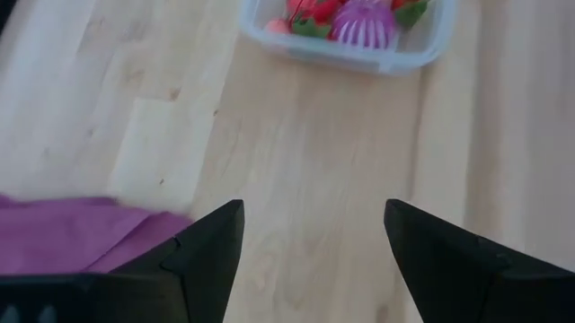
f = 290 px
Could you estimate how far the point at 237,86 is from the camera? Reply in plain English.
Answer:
Depth: 29.4 cm.
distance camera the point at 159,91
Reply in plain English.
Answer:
30.5 cm.
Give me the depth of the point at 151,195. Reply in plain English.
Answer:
I'd say 27.9 cm.
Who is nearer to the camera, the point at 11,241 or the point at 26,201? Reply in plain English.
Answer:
The nearer one is the point at 11,241.
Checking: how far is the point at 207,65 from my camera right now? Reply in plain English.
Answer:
Its depth is about 30.5 cm.
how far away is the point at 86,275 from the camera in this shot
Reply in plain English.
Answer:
Roughly 3.6 cm.
